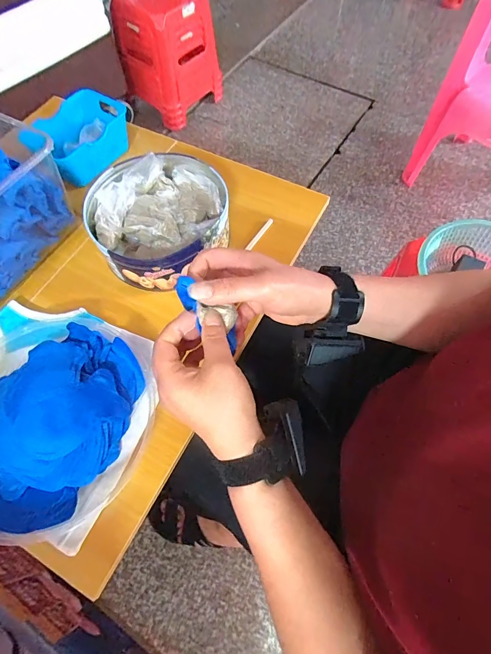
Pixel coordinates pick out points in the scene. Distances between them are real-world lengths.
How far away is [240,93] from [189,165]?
1.11 metres

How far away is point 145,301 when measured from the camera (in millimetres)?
480

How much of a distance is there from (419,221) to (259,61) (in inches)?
38.15

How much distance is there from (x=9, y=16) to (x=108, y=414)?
3.627 ft

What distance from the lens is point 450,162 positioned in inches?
47.25

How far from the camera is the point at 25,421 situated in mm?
380

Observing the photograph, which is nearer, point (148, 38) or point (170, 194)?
point (170, 194)

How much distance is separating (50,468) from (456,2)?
2342 millimetres

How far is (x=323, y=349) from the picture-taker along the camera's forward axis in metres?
0.35

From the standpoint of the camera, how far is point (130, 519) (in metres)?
0.37

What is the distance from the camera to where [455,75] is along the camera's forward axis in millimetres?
950

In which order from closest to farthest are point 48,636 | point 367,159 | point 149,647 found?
point 48,636 → point 149,647 → point 367,159

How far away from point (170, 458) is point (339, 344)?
228 millimetres

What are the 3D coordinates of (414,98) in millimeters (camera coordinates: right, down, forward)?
(643, -871, 1330)

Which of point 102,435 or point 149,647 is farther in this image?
point 149,647

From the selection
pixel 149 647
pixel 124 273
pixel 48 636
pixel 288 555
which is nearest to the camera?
pixel 288 555

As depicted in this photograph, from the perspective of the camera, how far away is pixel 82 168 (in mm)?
542

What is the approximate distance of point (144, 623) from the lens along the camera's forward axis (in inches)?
27.96

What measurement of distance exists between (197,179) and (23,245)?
255 millimetres

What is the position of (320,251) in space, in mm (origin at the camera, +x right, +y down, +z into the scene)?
(235, -236, 1088)

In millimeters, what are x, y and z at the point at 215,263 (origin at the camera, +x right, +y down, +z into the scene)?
(-29, -61, 338)

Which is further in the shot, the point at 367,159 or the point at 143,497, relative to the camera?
the point at 367,159

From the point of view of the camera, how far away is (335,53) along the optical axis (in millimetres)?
1474
